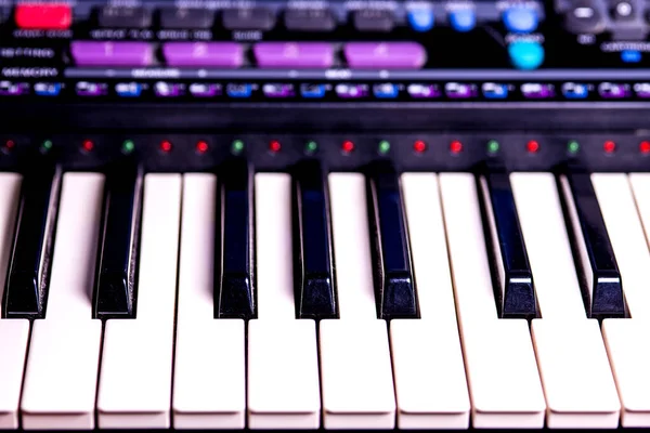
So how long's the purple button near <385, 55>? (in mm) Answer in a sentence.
Based on the photo, the length of the purple button near <385, 55> is estimated at 30 mm.
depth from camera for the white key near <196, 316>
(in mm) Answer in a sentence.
From the viewpoint of this photo, the white key near <196, 316> is 510 mm away.
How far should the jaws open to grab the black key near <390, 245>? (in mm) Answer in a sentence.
Edge to edge, the black key near <390, 245> spans 13 mm.
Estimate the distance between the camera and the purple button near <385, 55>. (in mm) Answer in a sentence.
The purple button near <385, 55> sits 556 mm from the camera.
